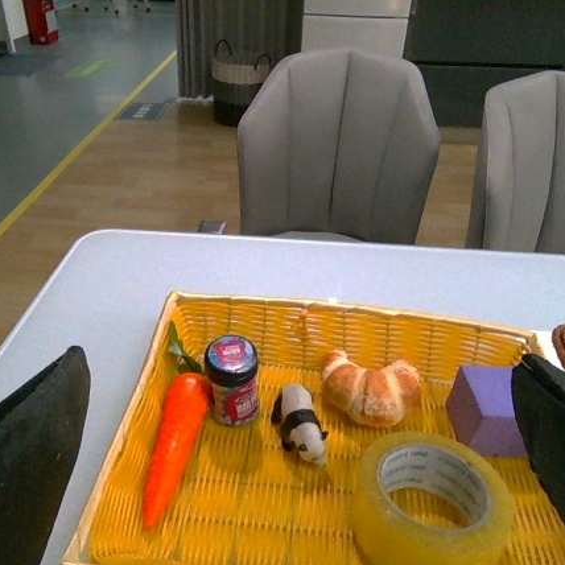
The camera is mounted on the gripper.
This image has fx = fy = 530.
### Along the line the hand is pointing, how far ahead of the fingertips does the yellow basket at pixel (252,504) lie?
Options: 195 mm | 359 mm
195 mm

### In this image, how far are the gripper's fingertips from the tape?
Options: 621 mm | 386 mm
386 mm

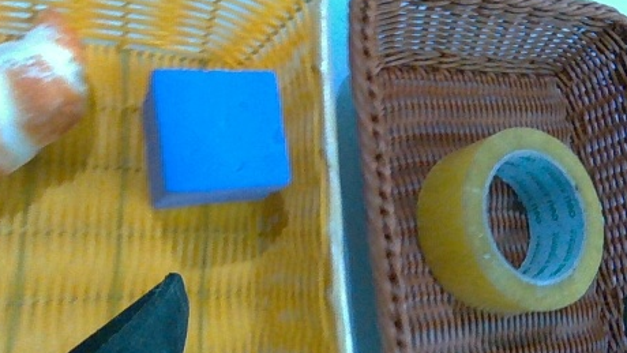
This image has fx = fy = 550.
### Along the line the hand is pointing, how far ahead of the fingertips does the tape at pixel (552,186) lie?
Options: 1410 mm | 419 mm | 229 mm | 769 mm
229 mm

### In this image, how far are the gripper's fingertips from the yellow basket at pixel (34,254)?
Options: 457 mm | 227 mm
227 mm

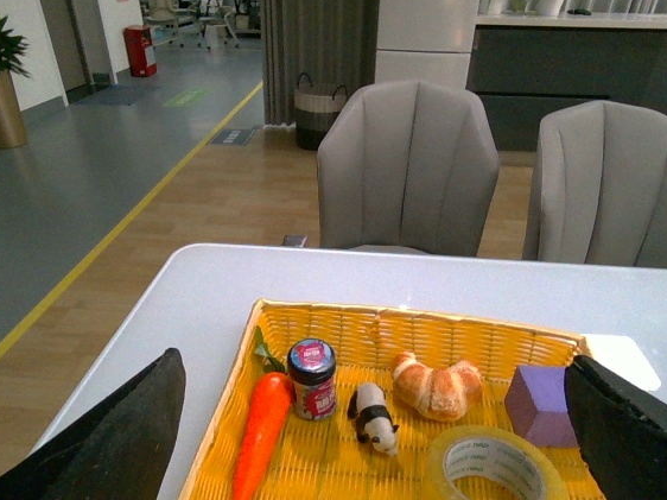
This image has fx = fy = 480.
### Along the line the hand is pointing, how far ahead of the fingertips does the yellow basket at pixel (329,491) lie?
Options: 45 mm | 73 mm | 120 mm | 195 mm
195 mm

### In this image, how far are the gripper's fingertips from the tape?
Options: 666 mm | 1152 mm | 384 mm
384 mm

